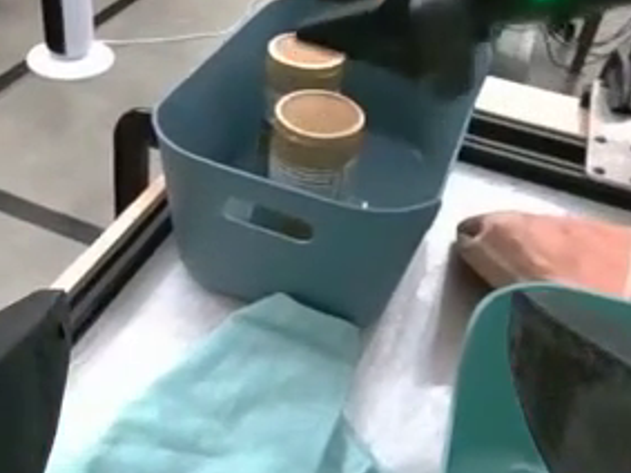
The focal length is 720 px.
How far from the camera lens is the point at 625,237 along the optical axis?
577mm

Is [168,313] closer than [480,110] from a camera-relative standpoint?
Yes

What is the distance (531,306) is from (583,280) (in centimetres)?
45.9

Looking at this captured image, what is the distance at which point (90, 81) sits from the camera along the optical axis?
2356 millimetres

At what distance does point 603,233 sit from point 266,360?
0.29 m

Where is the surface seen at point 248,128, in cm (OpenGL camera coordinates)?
(-5.7, 9.0, -59.7)

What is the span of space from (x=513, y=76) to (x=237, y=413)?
2.39 metres

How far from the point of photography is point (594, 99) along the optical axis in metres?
0.75

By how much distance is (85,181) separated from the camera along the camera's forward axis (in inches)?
76.66

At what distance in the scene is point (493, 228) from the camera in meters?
0.49

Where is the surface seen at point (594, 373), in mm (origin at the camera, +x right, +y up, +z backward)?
(32, -16, -90)

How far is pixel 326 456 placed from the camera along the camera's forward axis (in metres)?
0.41

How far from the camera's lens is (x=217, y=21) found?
2837 mm

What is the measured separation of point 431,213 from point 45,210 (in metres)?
1.61

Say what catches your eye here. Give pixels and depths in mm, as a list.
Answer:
- dark blue bin (282,206): 428 mm

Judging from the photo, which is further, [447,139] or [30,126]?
[30,126]

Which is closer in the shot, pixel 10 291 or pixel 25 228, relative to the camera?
pixel 10 291

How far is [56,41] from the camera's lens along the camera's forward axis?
2.34 m
